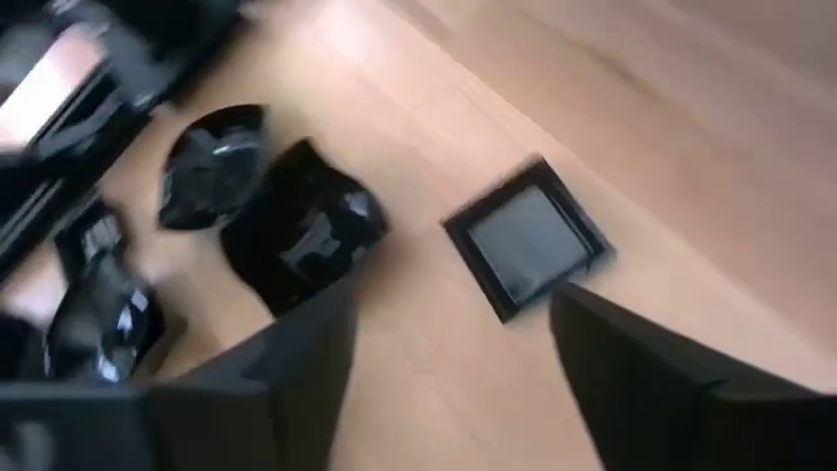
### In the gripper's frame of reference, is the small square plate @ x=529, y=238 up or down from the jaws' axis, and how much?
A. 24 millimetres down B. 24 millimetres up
A

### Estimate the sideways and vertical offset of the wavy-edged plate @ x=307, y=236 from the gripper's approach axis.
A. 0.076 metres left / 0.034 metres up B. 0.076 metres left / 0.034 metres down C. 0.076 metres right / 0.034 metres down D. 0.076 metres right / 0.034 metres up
B

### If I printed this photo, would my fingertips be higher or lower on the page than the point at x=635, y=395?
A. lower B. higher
B

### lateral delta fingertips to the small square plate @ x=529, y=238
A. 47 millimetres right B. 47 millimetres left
A

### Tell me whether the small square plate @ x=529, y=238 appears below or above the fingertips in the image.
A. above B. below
A

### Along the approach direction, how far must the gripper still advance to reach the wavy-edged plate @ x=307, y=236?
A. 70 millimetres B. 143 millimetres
B

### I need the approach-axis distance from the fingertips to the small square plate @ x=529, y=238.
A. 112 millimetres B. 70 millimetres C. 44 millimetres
A

